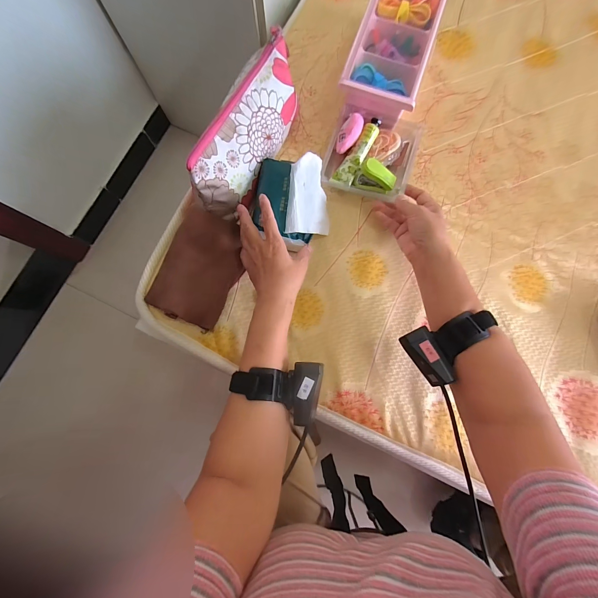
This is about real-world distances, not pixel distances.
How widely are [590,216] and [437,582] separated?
1.865 feet

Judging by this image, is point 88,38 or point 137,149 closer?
point 88,38

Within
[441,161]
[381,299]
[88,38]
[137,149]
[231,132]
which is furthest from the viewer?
[137,149]

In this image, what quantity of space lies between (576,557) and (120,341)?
3.854ft

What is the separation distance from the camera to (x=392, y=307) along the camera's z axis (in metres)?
0.426

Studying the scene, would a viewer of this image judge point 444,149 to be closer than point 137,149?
Yes

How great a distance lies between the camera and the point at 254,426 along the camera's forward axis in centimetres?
28.6

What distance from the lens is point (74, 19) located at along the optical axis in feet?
1.980

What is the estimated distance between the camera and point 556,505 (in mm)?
210

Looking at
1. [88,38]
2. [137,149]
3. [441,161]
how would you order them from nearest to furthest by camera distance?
[441,161] → [88,38] → [137,149]

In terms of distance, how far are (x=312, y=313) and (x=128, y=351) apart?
914mm

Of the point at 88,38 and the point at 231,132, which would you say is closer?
the point at 231,132

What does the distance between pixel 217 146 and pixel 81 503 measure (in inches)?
48.63

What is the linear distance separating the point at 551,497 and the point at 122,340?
1154 mm

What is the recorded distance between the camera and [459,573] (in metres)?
0.223

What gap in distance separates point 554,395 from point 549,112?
0.478 meters

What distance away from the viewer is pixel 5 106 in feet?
1.868

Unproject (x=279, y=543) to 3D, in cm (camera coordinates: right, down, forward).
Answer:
(-1.8, 22.9, 26.2)

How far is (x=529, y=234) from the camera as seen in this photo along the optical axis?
45.1cm

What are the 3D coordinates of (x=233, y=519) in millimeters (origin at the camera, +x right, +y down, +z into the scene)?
(-56, 190, 241)

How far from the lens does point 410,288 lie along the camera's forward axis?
43.2cm

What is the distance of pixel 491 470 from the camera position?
0.277 metres

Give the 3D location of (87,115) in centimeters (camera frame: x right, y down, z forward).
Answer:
(-53.6, -46.3, 70.9)
